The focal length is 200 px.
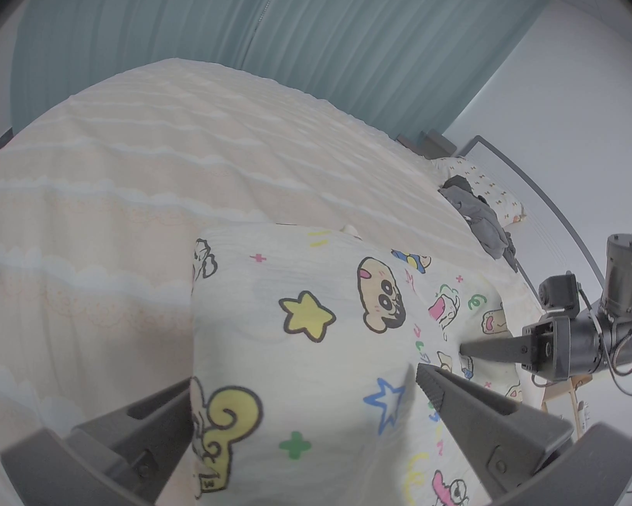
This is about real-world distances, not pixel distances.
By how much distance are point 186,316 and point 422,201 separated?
1.805 feet

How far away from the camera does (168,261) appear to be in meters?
0.11

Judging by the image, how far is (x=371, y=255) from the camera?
0.12 metres

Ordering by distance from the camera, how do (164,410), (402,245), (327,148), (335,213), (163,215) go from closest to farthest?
(164,410), (163,215), (335,213), (402,245), (327,148)

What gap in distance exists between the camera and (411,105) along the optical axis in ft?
4.34

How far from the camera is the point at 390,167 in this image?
0.53 metres

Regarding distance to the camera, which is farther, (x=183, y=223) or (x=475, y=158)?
(x=475, y=158)

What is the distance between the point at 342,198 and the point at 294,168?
0.243 ft

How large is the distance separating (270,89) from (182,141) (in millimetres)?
631

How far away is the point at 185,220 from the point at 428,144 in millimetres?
2015

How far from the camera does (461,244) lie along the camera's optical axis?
1.413 feet

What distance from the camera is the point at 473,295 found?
0.17 metres

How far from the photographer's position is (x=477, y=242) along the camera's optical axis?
0.56 metres

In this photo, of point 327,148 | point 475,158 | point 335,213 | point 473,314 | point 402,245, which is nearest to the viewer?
point 473,314

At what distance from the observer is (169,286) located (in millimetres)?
102

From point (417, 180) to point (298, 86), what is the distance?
996 mm

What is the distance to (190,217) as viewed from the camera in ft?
0.46

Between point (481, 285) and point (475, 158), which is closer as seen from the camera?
point (481, 285)

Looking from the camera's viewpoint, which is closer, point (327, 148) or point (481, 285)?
point (481, 285)

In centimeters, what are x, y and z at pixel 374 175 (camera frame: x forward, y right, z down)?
(40.7, 12.5, -16.7)

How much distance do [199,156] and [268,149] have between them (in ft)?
0.33

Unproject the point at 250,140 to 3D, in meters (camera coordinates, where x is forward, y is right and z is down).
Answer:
(0.257, -0.093, -0.159)

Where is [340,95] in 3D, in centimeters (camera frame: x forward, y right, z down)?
(114.7, 15.9, -105.6)
